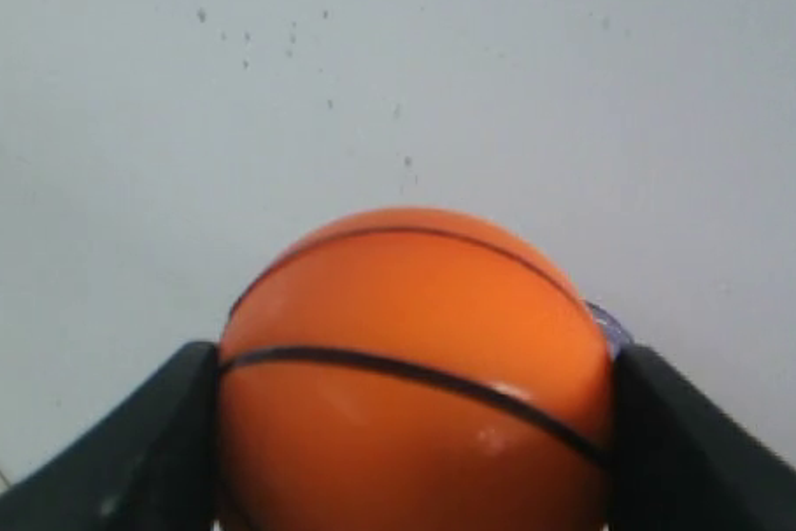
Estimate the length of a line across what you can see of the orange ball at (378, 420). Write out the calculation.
Actual span ~ 4.8 cm
Opposite edges: (220, 420), (611, 420)
Apparent span = 611 - 220 = 391 px
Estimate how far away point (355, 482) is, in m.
0.095
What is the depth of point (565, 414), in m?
0.101
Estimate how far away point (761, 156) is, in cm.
17.4
